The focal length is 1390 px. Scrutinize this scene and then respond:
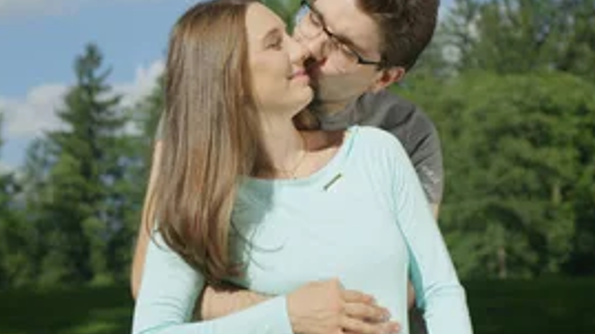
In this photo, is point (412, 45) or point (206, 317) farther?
point (412, 45)

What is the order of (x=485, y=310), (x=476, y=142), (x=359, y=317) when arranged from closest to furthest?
(x=359, y=317) → (x=485, y=310) → (x=476, y=142)

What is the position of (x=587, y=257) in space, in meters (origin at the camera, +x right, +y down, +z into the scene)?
(13.97, 4.37, 66.42)

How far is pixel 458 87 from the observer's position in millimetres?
71135

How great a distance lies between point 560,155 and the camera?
66488 mm

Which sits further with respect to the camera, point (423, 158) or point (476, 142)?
point (476, 142)

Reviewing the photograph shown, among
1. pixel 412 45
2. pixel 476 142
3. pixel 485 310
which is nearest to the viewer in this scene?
pixel 412 45

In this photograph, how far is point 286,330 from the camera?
108 inches

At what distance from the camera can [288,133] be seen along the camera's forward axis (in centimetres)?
302

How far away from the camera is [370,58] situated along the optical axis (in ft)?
12.0

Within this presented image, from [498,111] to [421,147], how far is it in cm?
6281

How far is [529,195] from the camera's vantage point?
2670 inches

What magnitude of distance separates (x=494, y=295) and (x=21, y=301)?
291 inches

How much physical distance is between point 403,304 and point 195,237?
0.48m

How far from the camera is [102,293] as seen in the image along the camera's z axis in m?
23.0

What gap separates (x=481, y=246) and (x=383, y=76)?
6345 cm

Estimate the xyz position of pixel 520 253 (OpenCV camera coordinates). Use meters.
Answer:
(10.73, 4.14, 66.26)

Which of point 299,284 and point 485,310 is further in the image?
point 485,310

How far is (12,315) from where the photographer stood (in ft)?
66.5

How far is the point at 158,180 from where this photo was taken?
2.90 meters

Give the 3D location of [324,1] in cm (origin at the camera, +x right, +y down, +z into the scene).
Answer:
(7, -44, 367)

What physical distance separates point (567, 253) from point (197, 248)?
64912 millimetres

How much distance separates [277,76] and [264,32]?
10cm
